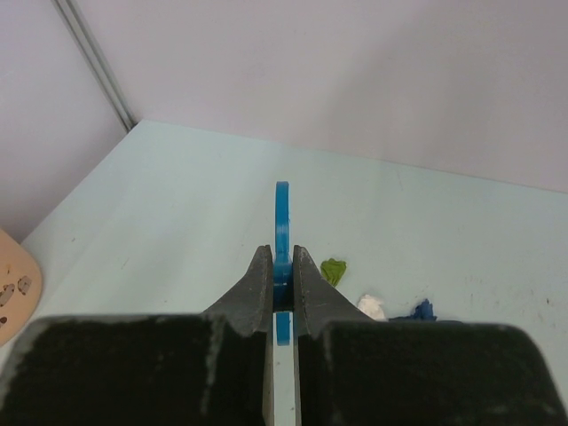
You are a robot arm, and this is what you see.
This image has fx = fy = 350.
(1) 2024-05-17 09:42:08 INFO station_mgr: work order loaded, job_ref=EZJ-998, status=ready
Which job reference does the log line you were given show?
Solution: EZJ-998
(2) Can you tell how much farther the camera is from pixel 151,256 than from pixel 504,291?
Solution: 111 millimeters
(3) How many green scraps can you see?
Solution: Just one
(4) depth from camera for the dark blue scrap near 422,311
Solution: 500 millimeters
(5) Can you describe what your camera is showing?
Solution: My dark gripper is holding a slim blue object above a pale surface with a few small crumpled scraps on it, next to a plain wall.
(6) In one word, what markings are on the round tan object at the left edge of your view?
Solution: Spots
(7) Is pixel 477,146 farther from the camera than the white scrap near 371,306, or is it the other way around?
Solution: pixel 477,146
